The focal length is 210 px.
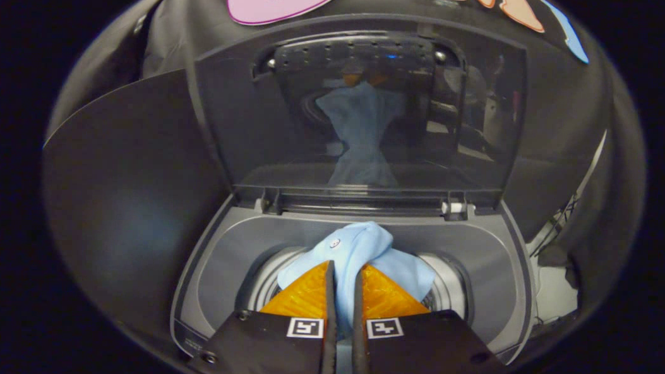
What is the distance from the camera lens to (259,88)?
180 mm

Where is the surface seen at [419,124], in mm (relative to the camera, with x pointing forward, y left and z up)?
(177, -82, 69)

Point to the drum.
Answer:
(449,285)

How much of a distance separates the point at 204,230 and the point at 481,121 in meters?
0.37

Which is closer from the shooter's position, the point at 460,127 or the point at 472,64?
the point at 472,64

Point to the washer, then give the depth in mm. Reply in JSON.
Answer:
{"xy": [225, 249], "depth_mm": 215}

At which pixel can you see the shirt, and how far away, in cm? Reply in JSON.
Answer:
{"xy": [362, 256], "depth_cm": 13.5}

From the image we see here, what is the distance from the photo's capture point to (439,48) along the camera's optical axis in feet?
0.39

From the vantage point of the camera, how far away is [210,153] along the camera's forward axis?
0.827ft

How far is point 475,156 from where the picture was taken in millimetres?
182

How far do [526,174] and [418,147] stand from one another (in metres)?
0.30

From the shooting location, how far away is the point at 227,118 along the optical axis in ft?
0.70

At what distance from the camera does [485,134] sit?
16.3cm

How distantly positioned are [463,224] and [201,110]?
0.35 metres

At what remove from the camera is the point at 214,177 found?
10.56 inches

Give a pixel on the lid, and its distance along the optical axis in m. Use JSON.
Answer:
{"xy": [244, 124], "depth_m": 0.214}

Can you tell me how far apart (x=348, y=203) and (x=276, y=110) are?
0.14 m

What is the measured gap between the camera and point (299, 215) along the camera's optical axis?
0.768ft

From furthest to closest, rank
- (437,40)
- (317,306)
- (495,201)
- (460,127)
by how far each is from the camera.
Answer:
(495,201) → (460,127) → (437,40) → (317,306)

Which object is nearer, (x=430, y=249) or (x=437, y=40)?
(x=437, y=40)

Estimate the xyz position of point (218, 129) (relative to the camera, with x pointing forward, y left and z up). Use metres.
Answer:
(0.225, 0.146, 0.081)
